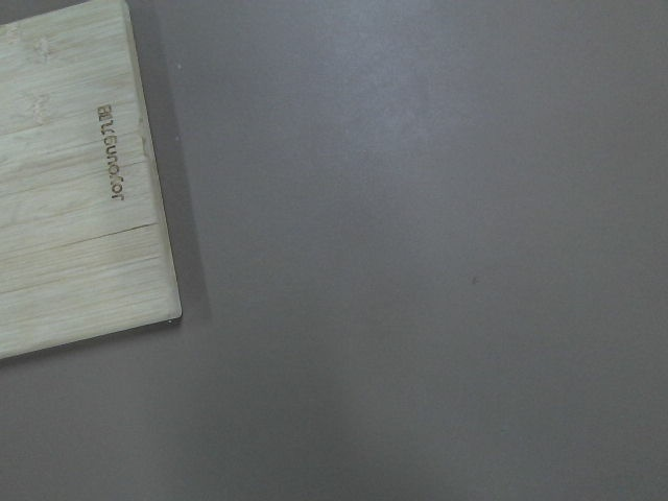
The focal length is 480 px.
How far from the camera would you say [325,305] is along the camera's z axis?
0.330 metres

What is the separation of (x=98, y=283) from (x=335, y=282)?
0.527 ft

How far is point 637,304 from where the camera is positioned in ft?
1.033

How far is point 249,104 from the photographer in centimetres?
35.2

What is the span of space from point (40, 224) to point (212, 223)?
4.65 inches

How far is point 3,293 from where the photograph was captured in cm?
33.1

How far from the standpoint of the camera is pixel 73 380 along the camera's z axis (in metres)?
0.337

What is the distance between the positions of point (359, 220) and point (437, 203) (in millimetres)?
55

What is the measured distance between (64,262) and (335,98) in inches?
8.69

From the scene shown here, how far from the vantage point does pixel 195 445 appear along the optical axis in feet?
1.068

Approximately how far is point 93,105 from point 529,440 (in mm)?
374

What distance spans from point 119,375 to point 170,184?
139mm

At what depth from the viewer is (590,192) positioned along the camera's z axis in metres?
0.326

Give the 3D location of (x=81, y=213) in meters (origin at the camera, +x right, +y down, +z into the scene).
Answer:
(-0.175, -0.025, 0.334)

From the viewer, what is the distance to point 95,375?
1.103ft

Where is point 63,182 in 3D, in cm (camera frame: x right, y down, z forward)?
(-19.0, -4.7, 33.7)

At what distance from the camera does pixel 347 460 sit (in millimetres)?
317

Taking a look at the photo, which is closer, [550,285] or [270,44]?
[550,285]

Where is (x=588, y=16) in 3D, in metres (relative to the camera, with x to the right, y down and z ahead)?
(0.179, -0.165, 0.341)

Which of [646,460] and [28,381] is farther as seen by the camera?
[28,381]

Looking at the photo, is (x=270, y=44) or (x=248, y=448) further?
(x=270, y=44)
